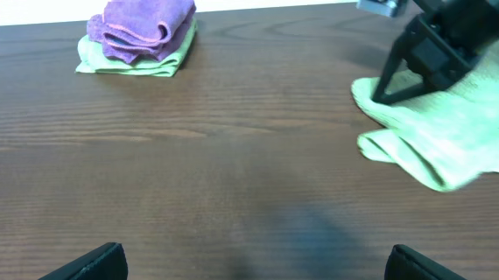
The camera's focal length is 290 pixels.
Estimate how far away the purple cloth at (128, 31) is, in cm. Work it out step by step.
Real size ≈ 13.3 cm
Edge pixels: (87, 31), (186, 31)
Size in the image = 186 - 87 = 99 px
Depth = focal length × real size / size in the image = 290 × 13.3 / 99 = 39.0 cm
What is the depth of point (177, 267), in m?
0.221
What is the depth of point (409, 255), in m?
0.083
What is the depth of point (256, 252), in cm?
22.6
